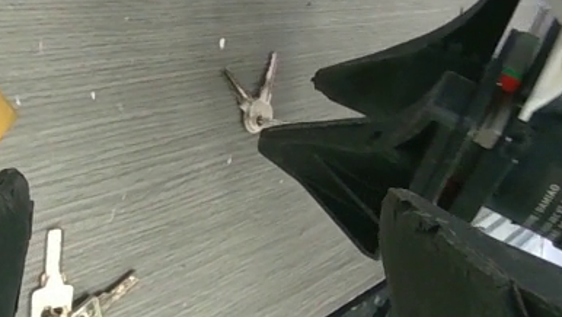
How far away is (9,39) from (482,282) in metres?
0.19

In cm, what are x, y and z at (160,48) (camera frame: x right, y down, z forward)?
(-5.6, -5.1, 28.4)

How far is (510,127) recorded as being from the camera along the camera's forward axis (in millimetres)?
224

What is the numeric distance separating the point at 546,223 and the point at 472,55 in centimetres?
7.9

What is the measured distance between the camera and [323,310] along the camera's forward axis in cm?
43.6

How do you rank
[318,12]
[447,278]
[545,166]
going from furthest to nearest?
1. [318,12]
2. [545,166]
3. [447,278]

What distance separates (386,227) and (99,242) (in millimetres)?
165

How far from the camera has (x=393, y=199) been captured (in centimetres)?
14.4

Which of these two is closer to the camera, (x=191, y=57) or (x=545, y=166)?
(x=545, y=166)

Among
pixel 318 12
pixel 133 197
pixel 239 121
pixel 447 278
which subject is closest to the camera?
pixel 447 278

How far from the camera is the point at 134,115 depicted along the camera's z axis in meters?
0.28

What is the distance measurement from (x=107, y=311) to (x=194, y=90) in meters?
0.11

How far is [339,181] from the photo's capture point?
28.5 centimetres

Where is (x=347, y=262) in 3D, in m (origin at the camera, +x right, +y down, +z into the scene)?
(0.045, 0.072, 0.449)

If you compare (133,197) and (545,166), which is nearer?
(545,166)

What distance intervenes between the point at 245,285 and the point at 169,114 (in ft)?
0.40

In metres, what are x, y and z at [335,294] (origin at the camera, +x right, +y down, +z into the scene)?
(0.036, 0.093, 0.444)

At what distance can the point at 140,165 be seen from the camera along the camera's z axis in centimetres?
28.6

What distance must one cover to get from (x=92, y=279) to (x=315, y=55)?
0.19m

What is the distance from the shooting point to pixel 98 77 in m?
0.26

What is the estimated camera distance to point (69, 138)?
254mm

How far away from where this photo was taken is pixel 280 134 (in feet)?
0.97

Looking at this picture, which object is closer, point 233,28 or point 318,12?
point 233,28
